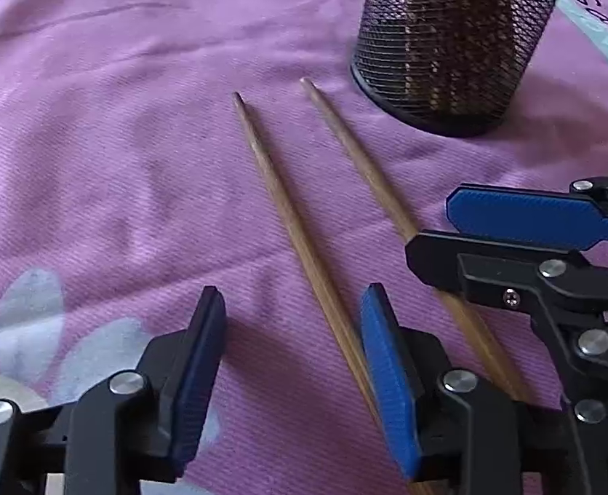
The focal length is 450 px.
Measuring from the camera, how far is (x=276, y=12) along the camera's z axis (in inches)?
8.23

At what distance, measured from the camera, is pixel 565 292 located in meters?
0.088

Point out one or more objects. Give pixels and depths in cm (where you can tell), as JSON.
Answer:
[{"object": "table", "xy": [13, 121], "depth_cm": 15.4}, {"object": "black mesh holder", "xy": [464, 5]}]

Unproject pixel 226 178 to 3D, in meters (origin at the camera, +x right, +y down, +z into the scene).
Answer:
(-0.027, -0.024, 0.154)

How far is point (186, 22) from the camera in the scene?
0.653 feet

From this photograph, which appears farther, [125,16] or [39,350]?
[125,16]

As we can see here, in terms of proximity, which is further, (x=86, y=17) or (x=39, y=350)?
(x=86, y=17)

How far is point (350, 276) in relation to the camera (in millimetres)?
139

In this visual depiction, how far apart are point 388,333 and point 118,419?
6.0cm

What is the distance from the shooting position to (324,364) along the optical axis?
125 millimetres

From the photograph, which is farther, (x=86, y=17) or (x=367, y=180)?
(x=86, y=17)

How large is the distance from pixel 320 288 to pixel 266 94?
8.9 centimetres

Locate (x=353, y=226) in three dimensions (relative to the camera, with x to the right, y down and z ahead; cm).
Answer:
(1.6, -0.7, 14.9)

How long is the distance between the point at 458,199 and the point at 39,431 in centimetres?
13.9

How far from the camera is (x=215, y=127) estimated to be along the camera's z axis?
0.543 ft

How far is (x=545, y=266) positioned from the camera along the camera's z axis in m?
0.099

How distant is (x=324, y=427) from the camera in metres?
0.116

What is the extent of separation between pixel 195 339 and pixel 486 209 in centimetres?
10.1
